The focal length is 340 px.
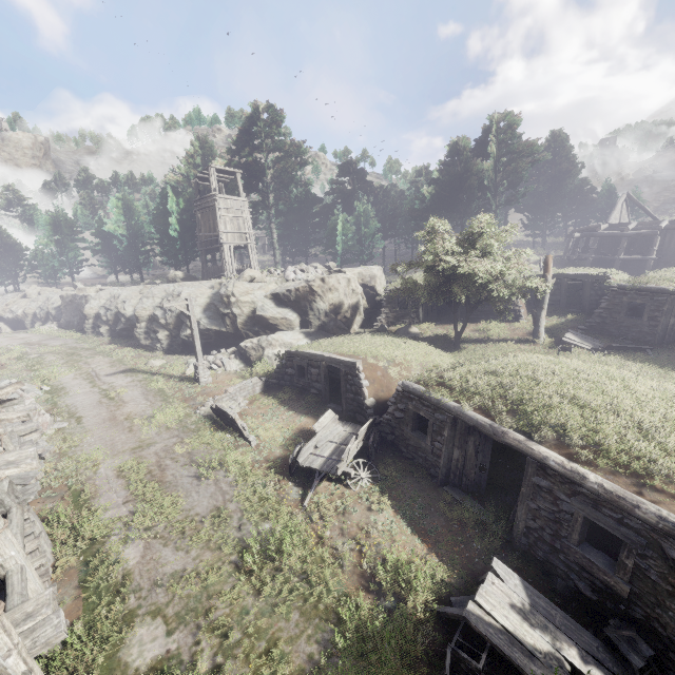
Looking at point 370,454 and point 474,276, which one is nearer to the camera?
point 370,454

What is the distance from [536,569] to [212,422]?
12.6 metres

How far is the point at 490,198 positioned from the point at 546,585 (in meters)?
30.4

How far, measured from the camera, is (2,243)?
51.4 metres

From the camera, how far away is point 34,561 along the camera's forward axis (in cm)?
750

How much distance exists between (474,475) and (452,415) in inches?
80.1

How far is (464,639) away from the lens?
22.6 ft

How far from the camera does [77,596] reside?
768cm

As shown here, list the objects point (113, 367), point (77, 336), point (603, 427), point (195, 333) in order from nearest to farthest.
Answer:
point (603, 427)
point (195, 333)
point (113, 367)
point (77, 336)

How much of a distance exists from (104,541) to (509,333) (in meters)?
21.3

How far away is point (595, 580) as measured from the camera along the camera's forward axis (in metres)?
7.24

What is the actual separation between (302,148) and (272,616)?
119ft

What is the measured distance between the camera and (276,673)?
632 centimetres

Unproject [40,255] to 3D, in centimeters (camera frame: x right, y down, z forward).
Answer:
(-5910, -1627, 6719)

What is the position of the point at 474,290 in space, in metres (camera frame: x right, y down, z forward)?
(6.92, -2.38, 17.09)

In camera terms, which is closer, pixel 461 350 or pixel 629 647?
pixel 629 647

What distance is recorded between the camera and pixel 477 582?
25.8ft

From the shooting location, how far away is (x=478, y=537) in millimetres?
9141

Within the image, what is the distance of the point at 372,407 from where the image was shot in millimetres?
13609

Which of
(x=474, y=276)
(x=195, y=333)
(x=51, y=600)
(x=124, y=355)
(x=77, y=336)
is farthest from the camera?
(x=77, y=336)

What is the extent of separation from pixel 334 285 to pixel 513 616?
18.4 m

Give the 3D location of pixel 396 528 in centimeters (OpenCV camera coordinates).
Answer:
(164, 537, 947)

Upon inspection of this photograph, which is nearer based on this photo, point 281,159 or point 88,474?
point 88,474
